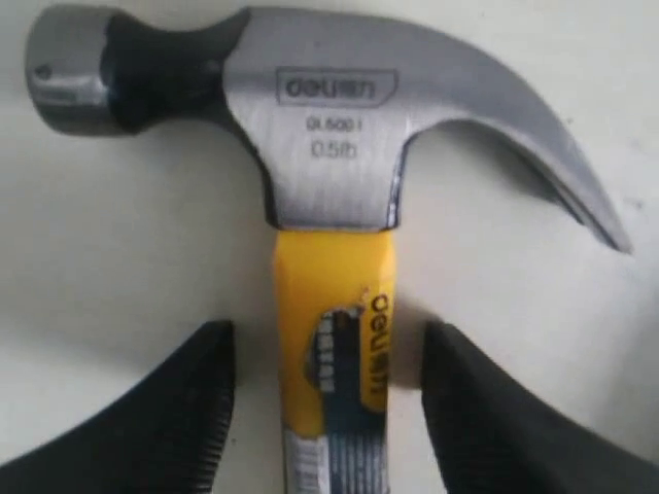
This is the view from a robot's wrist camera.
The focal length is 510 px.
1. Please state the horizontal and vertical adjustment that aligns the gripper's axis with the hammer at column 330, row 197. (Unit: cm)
The offset is 0.1 cm to the left and 4.6 cm up.
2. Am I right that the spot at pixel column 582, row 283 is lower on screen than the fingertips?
No.
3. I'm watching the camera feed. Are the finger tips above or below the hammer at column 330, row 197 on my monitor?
The finger tips appear below the hammer at column 330, row 197 in the camera image.
